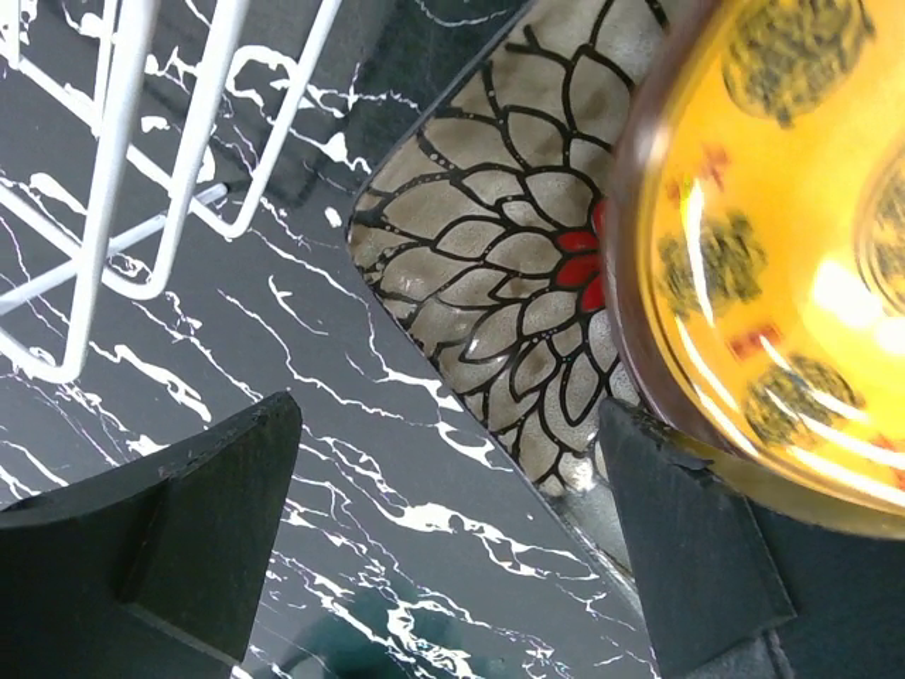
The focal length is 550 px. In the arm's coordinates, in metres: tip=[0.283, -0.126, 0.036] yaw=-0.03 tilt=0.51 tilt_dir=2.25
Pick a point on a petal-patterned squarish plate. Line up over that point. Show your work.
Petal-patterned squarish plate: pixel (494, 283)
Where the gripper would land: (464, 390)
Error right in the image ~ 0.007 m
Error up in the image ~ 0.033 m
Image right, in the arm's axes = (cos(yaw), sin(yaw)) = (cos(-0.03), sin(-0.03)) = (1.000, -0.030)
Image up, in the arm's axes = (-sin(yaw), cos(yaw)) = (0.030, 1.000)
Move = error right * image right + error up * image up = 0.007 * (1.000, -0.030) + 0.033 * (0.030, 1.000) = (0.008, 0.033) m
Target = tip + move = (0.283, -0.126) + (0.008, 0.033) = (0.291, -0.093) m
Distance to move = sqrt(0.008**2 + 0.033**2) = 0.034 m
Lined up before the move (within 0.02 m)? 0.034 >= 0.02, so no
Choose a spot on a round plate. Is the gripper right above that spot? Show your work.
Round plate: pixel (792, 255)
Where the gripper would land: (464, 390)
Error right in the image ~ 0.072 m
Error up in the image ~ 0.051 m
Image right, in the arm's axes = (cos(yaw), sin(yaw)) = (cos(-0.03), sin(-0.03)) = (1.000, -0.030)
Image up, in the arm's axes = (-sin(yaw), cos(yaw)) = (0.030, 1.000)
Move = error right * image right + error up * image up = 0.072 * (1.000, -0.030) + 0.051 * (0.030, 1.000) = (0.074, 0.049) m
Target = tip + move = (0.283, -0.126) + (0.074, 0.049) = (0.357, -0.077) m
Distance to move = sqrt(0.074**2 + 0.049**2) = 0.089 m
Lined up (within 0.02 m)? 0.089 >= 0.02, so no
